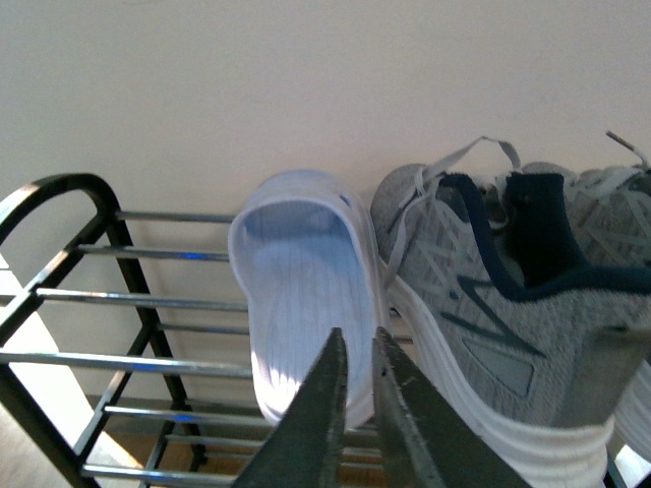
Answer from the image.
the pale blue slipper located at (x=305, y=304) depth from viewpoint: 225 mm.
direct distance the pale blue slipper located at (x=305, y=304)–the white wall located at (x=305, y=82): 193 mm.
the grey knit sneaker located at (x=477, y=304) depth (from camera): 158 mm.
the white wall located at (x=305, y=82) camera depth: 326 mm.
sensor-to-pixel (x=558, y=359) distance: 128 mm.
